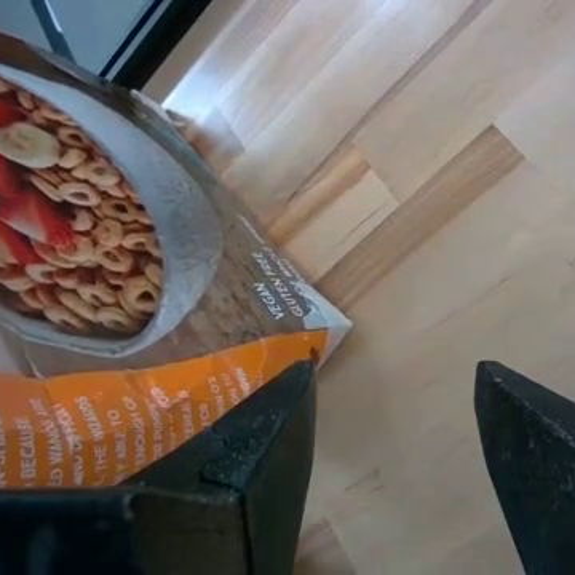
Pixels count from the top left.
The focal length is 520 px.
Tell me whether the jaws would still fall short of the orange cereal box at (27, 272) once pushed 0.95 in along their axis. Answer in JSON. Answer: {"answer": true}
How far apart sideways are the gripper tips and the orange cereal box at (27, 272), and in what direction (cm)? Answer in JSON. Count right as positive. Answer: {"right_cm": -10.5}
